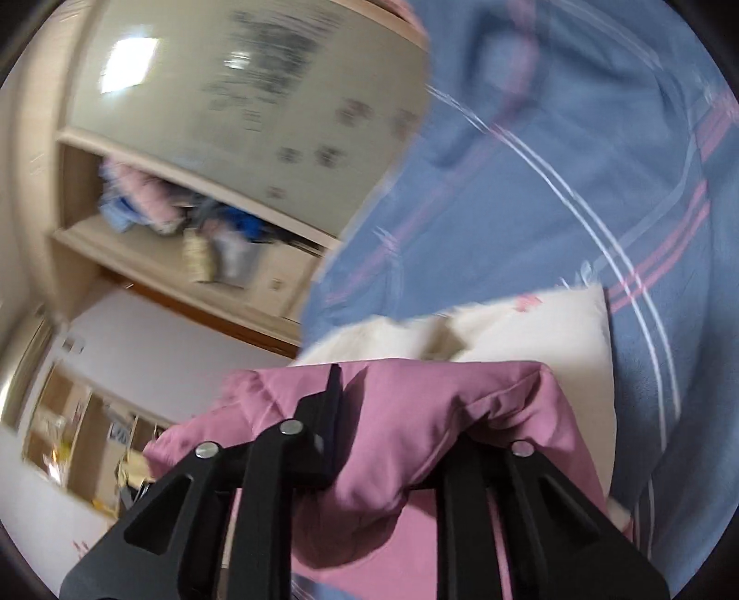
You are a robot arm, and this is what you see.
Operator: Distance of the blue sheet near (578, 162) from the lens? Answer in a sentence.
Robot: Seen from the camera, the blue sheet near (578, 162) lies at a depth of 21.4 centimeters.
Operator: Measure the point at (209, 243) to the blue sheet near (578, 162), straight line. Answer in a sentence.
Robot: The direct distance between the point at (209, 243) and the blue sheet near (578, 162) works out to 124.9 centimeters.
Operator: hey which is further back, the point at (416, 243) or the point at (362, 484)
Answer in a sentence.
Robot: Between the point at (362, 484) and the point at (416, 243), the one that lies farther from the camera is the point at (416, 243).
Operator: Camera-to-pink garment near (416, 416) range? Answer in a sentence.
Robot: Seen from the camera, the pink garment near (416, 416) lies at a depth of 7.4 centimeters.
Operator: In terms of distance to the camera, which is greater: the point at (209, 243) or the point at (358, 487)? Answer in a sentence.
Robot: As for the point at (209, 243) and the point at (358, 487), the farther away is the point at (209, 243).
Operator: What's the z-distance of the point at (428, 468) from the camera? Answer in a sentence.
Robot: Relative to the camera, the point at (428, 468) sits at a depth of 6.5 centimeters.
